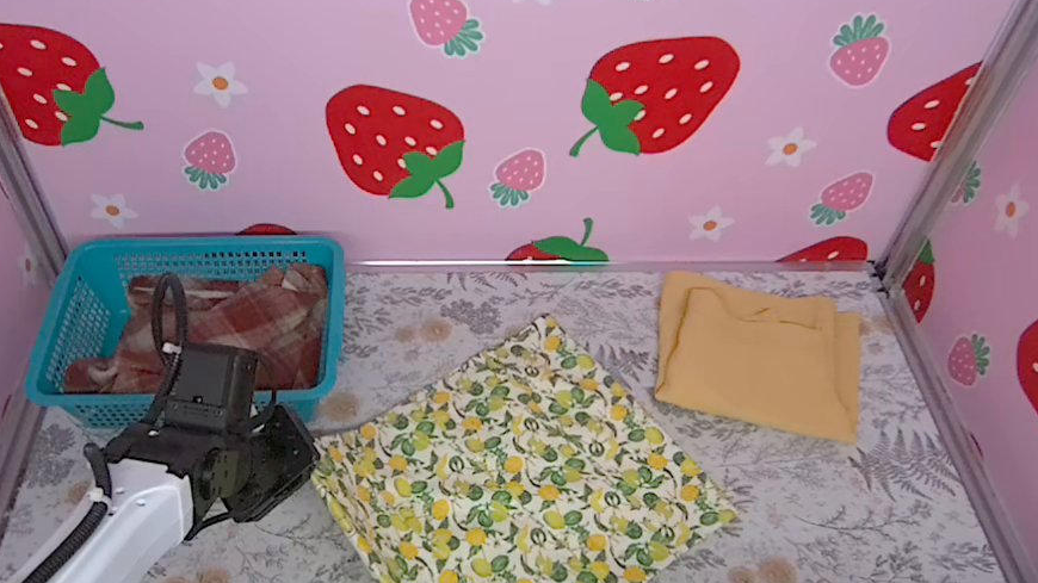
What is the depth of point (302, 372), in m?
1.093
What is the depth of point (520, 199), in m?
1.197
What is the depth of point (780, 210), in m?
1.209
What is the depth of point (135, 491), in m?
0.576
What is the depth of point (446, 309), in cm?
119.6
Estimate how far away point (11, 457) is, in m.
1.099
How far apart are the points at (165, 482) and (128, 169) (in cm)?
67.3
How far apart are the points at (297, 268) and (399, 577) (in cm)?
43.8
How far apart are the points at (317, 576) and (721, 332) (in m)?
0.604
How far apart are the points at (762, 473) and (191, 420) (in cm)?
68.1
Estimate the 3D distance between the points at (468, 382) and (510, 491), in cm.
17.1
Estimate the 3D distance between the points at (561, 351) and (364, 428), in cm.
28.5
